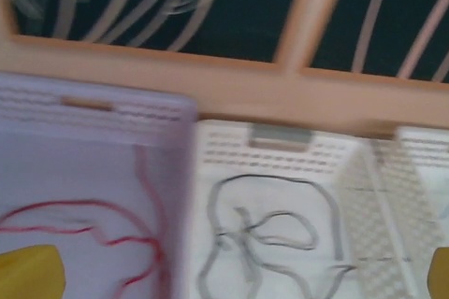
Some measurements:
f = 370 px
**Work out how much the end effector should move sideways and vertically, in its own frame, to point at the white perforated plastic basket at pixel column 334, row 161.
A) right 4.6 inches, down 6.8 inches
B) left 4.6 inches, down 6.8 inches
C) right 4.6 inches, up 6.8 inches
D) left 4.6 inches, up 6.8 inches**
A

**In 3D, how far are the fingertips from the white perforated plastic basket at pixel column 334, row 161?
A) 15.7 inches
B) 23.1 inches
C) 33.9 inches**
A

